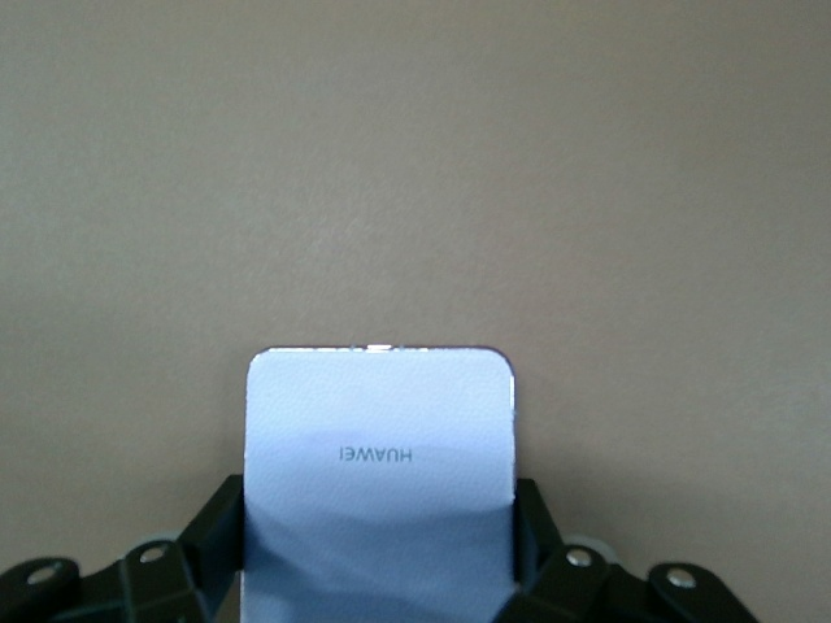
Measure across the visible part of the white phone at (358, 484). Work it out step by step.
Physical size: about 7.5 cm
Endpoints: (244, 484), (514, 484)
Apparent size = 514 - 244 = 270 px
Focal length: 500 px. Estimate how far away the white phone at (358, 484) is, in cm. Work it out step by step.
Depth = focal length * physical size / apparent size = 500 * 7.5 / 270 = 13.9 cm
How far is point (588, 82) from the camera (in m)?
0.170
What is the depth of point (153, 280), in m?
0.163
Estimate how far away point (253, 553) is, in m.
0.136
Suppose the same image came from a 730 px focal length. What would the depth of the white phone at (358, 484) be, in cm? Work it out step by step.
Depth = focal length * physical size / apparent size = 730 * 7.5 / 270 = 20.3 cm
